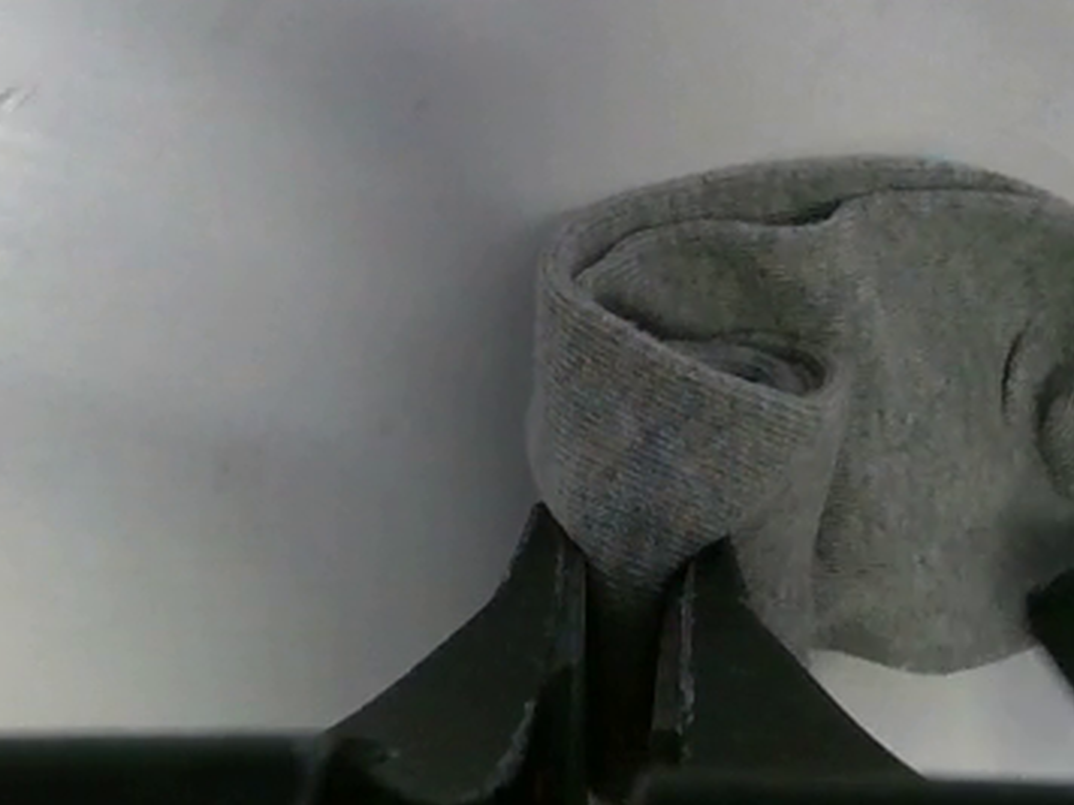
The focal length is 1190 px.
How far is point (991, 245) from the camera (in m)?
0.162
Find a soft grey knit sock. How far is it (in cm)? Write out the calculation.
Position in the image: (897, 375)
Edges: (862, 654), (898, 161)
Apparent size = √((898 − 862)² + (654 − 161)²) = 494 px
True size ≈ 7.3 cm
Depth = focal length × true size / apparent size = 1190 × 7.3 / 494 = 17.6 cm
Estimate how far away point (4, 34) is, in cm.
12.1
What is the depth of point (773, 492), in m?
0.136
